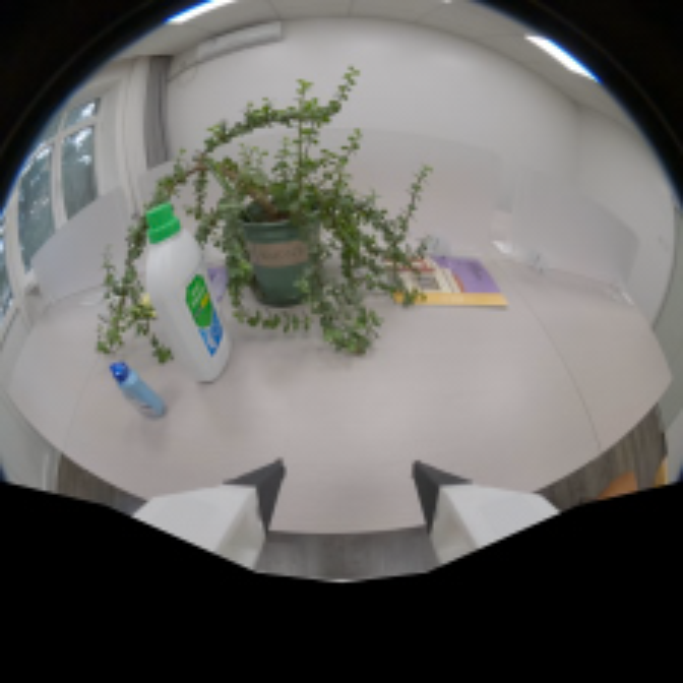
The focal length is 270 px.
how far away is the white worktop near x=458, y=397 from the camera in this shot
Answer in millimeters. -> 347
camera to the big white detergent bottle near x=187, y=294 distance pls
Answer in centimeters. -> 27.8
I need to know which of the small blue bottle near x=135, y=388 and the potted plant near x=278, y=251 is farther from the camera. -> potted plant
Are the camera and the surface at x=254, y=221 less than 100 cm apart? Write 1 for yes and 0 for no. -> 1
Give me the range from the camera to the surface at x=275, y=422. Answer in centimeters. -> 32.7
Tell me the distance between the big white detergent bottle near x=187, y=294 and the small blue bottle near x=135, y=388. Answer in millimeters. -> 148
